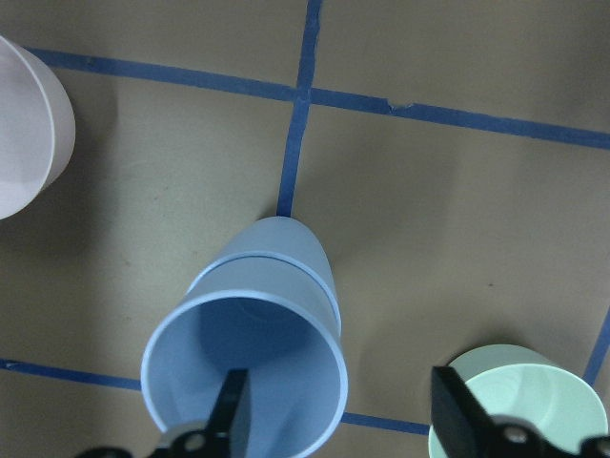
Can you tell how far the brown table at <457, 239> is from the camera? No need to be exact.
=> 31 cm
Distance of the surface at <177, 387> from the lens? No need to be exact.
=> 19 cm
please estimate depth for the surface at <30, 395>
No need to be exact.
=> 36 cm
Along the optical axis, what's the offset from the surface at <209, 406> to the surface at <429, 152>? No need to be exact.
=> 9 cm
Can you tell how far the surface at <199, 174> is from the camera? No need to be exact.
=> 30 cm
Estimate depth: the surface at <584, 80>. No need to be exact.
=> 27 cm
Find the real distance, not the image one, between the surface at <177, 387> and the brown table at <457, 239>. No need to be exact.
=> 21 cm
